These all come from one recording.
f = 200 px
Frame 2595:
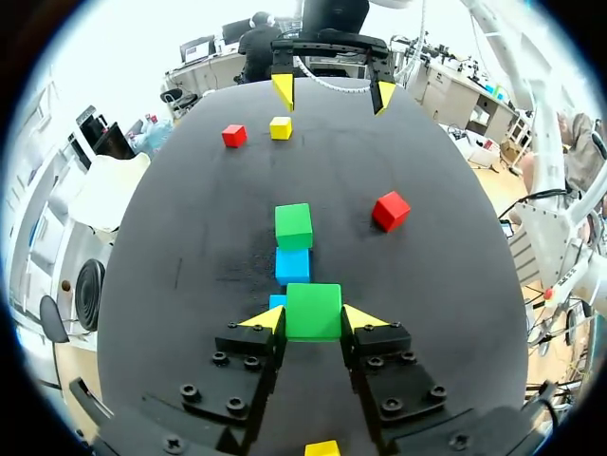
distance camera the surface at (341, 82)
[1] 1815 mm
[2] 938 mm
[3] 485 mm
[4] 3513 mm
3

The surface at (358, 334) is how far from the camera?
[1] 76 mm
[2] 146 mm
1

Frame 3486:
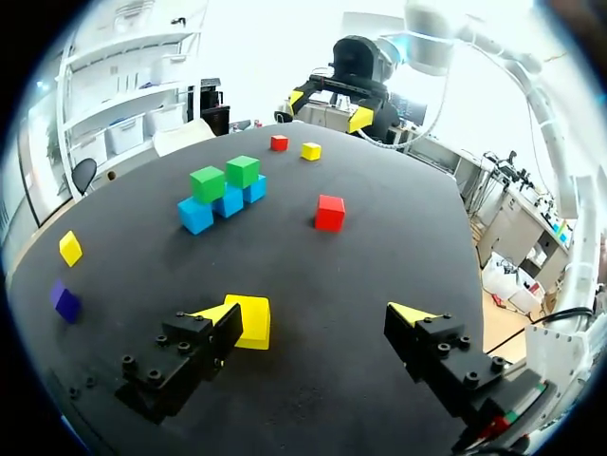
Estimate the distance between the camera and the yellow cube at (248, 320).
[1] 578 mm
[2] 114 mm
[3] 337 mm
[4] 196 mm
2

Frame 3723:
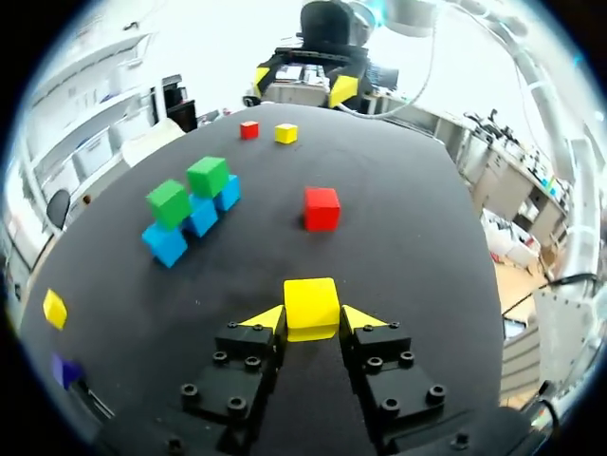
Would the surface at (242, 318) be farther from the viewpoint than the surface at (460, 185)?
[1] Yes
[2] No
2

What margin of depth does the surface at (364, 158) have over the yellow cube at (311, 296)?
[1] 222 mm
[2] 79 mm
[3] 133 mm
1

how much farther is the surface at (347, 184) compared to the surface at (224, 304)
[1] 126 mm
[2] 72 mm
1

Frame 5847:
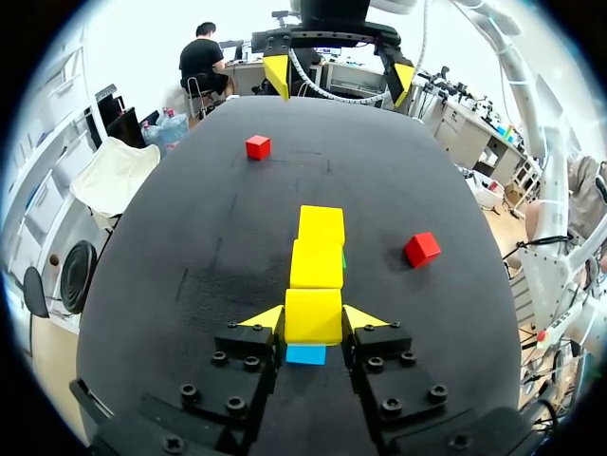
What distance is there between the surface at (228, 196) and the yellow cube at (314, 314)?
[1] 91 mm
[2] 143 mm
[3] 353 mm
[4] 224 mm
4

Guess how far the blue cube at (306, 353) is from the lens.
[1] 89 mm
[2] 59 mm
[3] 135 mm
3

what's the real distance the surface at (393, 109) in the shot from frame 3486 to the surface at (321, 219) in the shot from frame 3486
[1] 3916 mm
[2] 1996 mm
2

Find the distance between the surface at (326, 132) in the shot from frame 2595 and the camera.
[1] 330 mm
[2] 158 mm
1

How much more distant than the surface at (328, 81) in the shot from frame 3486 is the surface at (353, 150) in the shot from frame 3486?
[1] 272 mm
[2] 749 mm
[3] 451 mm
1

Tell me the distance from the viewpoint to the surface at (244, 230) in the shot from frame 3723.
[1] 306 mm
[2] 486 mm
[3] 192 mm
3

